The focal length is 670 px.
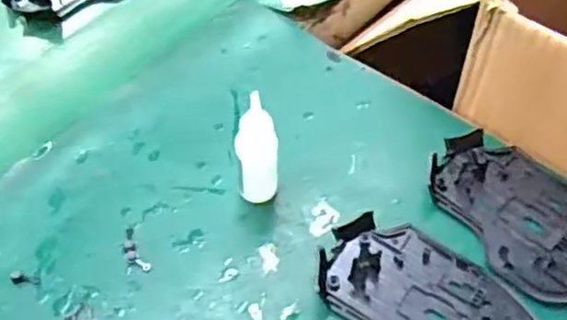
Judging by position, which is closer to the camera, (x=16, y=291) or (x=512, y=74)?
(x=16, y=291)

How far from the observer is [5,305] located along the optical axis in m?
0.342

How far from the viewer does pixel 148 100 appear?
428 mm

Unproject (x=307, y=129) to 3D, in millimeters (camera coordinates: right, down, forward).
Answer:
(15, -19, 419)

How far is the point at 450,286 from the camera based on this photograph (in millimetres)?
344

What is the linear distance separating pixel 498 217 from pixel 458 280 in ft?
0.157

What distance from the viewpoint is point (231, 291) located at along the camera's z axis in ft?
1.141

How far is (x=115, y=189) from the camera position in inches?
15.13

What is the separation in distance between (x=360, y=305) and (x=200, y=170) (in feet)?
0.400

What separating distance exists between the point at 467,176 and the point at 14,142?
27.1 centimetres

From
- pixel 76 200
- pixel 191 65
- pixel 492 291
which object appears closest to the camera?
pixel 492 291

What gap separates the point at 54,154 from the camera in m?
0.400

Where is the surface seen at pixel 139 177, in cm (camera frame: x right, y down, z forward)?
(-8.3, 1.0, 39.1)

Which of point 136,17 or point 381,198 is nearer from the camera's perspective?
point 381,198

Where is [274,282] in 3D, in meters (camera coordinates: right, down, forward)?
(-0.005, 0.064, 0.350)

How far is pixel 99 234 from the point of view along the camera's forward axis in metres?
0.367

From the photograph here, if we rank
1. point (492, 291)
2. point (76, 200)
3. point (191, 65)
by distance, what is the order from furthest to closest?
point (191, 65) → point (76, 200) → point (492, 291)

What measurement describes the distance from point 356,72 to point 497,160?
11.2 cm

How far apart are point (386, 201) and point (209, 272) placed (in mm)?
106

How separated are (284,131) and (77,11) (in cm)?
19.3

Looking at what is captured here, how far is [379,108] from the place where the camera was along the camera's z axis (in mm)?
429

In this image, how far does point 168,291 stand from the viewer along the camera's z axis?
34.8 centimetres

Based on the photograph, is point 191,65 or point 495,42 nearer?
point 495,42
